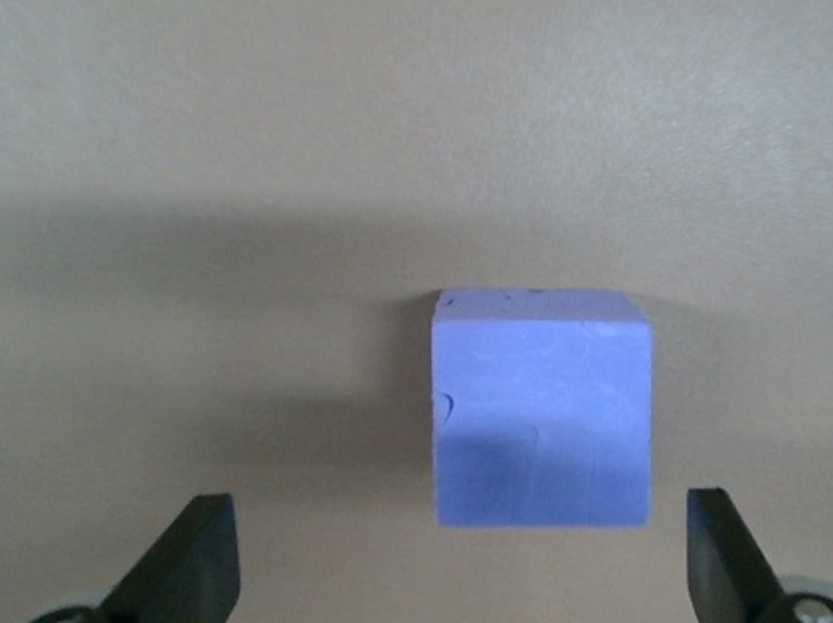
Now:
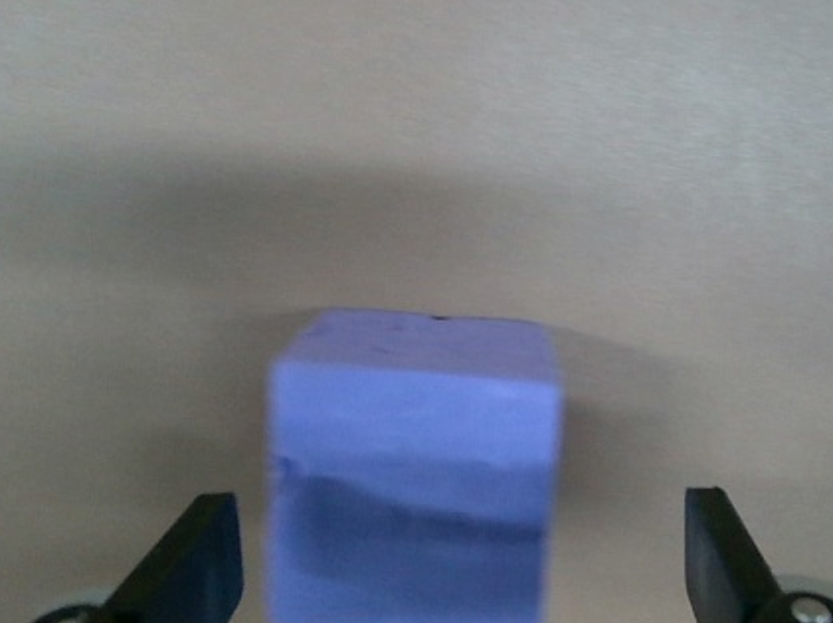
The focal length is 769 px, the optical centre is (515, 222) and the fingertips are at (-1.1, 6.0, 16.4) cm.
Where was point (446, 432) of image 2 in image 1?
[567, 365]
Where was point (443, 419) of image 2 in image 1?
[564, 355]
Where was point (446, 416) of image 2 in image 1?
[565, 352]
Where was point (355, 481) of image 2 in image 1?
[499, 407]
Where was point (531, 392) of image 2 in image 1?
[631, 330]
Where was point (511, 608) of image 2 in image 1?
[620, 501]
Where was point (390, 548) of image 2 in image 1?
[526, 459]
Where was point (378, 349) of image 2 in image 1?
[503, 309]
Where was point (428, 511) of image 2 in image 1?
[555, 427]
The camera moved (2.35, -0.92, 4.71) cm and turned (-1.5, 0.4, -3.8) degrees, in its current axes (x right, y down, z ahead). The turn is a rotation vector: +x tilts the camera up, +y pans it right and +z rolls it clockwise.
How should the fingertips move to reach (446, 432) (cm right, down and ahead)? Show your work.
Match in image 1: (567, 365)
Lens distortion: small
Without the rotation = (567, 365) rotated by (1.5, -0.4, 3.8) degrees = (553, 347)
Disparity in x = 553 - 446 = 107 px
Pixels from centre = 553 - 515 = 38 px
Depth = (focal length · move right - pixels from centre · move ahead) / disparity = (769 · 2.35 - 38 · 4.71) / 107 = (1807.15 - 178.98) / 107 = 1628.17 / 107 = 15.2 cm
Right of the camera = (x - centre x) · depth / focal length = (446 - 515) · 15.2 / 769 = -1.4 cm
Down from the camera = (y - centre y) · depth / focal length = (432 - 222) · 15.2 / 769 = 4.2 cm
From the fingertips = (right, down, depth) - fingertips = (-1.4, 4.2, 15.2) - (-1.1, 6.0, 16.4) = (-0.3, -1.8, -1.2) cm
Between the fingers? no
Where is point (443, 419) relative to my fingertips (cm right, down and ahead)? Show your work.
Match in image 1: (564, 355)
Lens distortion: small
Without the rotation = (564, 355) rotated by (1.5, -0.4, 3.8) degrees = (550, 337)
Disparity in x = 550 - 443 = 107 px
Pixels from centre = 550 - 515 = 35 px
Depth = (focal length · move right - pixels from centre · move ahead) / disparity = (769 · 2.35 - 35 · 4.71) / 107 = (1807.15 - 164.85) / 107 = 1642.3 / 107 = 15.3 cm
Right of the camera = (x - centre x) · depth / focal length = (443 - 515) · 15.3 / 769 = -1.4 cm
Down from the camera = (y - centre y) · depth / focal length = (419 - 222) · 15.3 / 769 = 3.9 cm
From the fingertips = (right, down, depth) - fingertips = (-1.4, 3.9, 15.3) - (-1.1, 6.0, 16.4) = (-0.3, -2.1, -1.1) cm
Between the fingers? no
